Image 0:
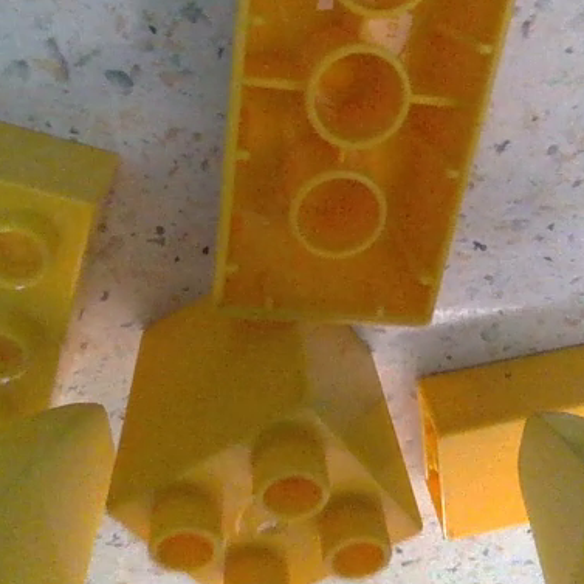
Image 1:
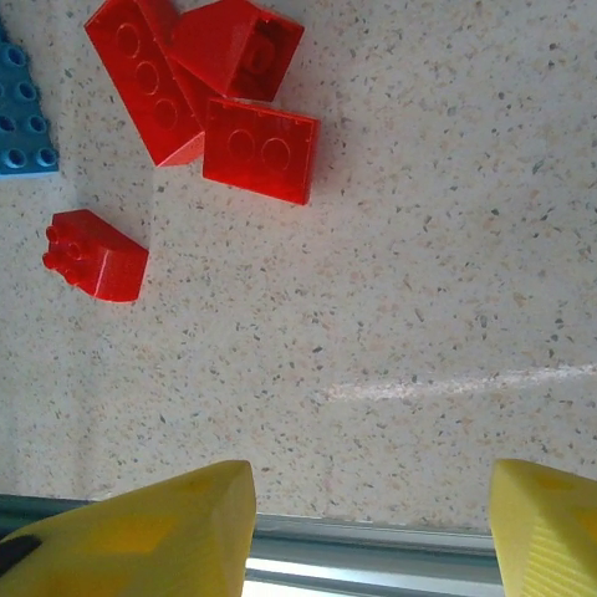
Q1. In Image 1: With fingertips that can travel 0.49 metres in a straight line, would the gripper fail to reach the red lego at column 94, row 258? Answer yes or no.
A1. No.

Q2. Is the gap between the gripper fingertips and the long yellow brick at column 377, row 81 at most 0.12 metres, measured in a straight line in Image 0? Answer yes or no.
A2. Yes.

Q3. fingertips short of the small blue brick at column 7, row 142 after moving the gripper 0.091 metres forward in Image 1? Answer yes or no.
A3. Yes.

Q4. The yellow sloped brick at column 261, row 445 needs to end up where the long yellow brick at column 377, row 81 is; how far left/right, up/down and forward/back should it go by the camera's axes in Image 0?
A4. 0.015 metres right, 0.046 metres up, 0.001 metres forward.

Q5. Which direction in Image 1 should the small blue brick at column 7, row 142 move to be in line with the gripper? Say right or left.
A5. Right.

